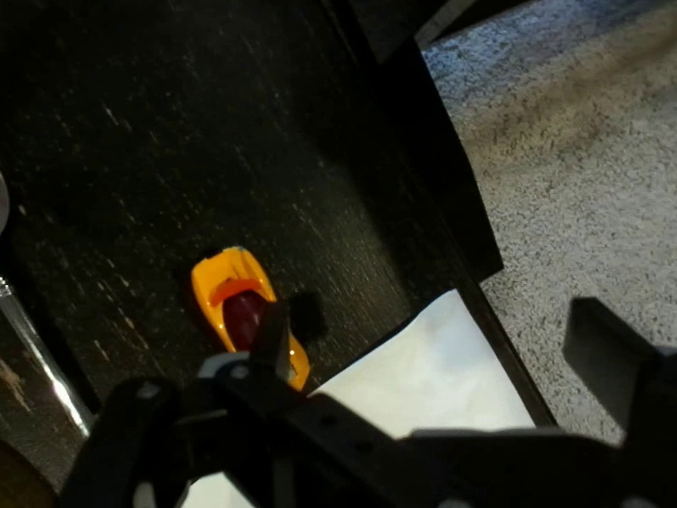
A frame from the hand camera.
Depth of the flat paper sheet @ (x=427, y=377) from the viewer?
Approximately 26 cm

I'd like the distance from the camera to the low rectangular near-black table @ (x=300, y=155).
Approximately 24 cm

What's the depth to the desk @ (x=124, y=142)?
Approximately 22 cm

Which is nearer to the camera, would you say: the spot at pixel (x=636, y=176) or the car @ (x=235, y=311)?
The car @ (x=235, y=311)

